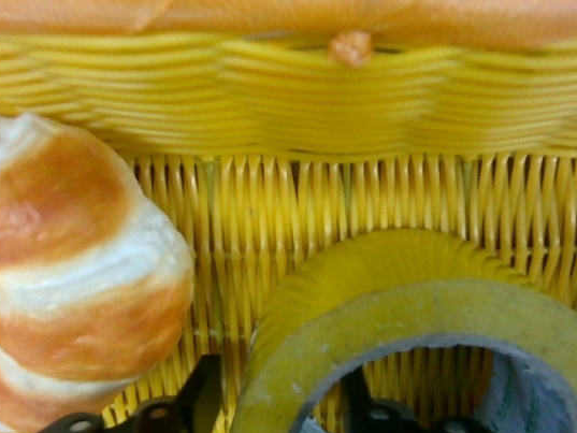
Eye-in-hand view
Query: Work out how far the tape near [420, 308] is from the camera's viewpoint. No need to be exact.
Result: 10 centimetres or so.
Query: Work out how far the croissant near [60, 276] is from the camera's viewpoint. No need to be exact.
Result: 10 centimetres or so.
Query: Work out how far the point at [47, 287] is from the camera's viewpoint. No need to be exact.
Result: 10 centimetres or so.
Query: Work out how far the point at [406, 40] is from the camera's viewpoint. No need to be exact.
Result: 9 centimetres or so.
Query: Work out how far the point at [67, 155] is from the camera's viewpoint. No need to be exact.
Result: 11 centimetres or so.
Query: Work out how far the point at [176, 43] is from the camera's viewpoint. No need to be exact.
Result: 9 centimetres or so.
